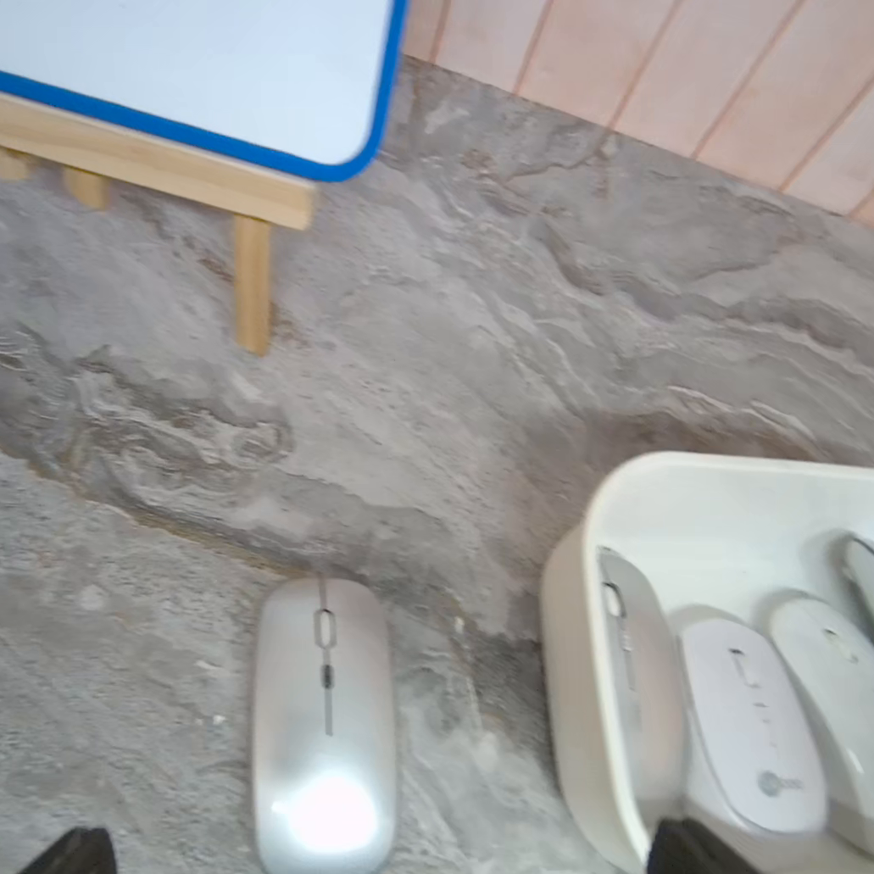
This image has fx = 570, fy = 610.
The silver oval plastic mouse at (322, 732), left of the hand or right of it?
left
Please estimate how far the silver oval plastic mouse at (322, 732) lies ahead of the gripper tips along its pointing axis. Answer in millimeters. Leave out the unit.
92
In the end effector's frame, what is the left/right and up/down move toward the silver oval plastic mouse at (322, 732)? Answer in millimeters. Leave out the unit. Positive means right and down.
-22, 72
